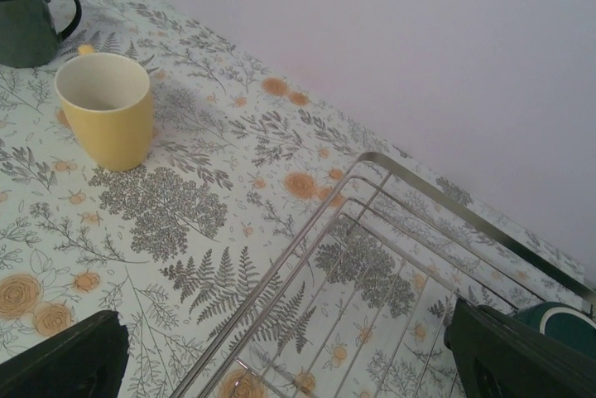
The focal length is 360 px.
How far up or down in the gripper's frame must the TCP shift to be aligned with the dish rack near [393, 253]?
You'd move 16.3 cm down.
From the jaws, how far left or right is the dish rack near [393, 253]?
Maybe 11.4 cm to the right.
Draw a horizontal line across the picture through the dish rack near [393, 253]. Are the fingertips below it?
Yes.
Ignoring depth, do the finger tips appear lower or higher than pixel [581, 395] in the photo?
The finger tips are higher in the photo.
